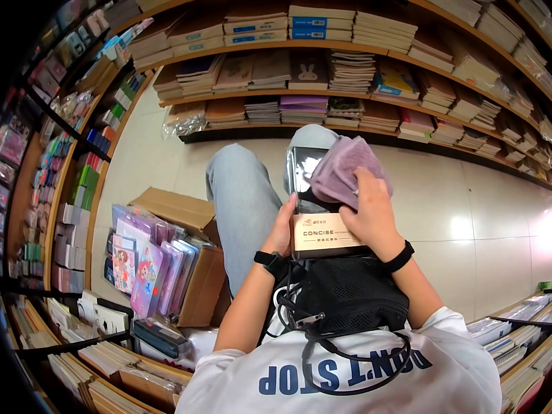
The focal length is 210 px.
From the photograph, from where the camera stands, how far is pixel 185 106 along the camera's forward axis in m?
0.842

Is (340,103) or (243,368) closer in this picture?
(243,368)

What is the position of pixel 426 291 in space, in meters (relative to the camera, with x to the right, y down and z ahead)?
(0.251, 0.144, 0.270)

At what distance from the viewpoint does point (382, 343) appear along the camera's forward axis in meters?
0.197

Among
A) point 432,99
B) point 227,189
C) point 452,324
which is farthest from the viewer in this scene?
point 432,99

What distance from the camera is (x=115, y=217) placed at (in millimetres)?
562

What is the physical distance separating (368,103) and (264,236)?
739mm

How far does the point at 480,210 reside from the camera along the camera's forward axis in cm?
80.1

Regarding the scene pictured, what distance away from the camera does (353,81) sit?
0.628m

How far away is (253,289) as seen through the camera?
34.4 centimetres

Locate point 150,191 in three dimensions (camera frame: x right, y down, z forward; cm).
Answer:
(-54.0, -7.2, 78.6)

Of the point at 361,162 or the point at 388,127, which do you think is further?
the point at 388,127

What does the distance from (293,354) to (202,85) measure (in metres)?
0.857

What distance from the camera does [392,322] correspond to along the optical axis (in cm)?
24.7

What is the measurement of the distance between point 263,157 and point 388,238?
655mm

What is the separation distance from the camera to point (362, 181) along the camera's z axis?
32.5 centimetres

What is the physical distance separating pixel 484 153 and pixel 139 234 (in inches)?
68.87

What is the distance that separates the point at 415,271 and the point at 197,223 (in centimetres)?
60.9

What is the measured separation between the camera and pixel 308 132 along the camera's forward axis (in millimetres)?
447

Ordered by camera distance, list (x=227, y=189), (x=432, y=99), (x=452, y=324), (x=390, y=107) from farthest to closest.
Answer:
(x=390, y=107) → (x=432, y=99) → (x=227, y=189) → (x=452, y=324)

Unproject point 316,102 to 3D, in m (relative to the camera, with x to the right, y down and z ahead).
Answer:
(0.146, -0.414, 0.753)

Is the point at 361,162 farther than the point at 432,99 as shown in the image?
No

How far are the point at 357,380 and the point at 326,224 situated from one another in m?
0.258
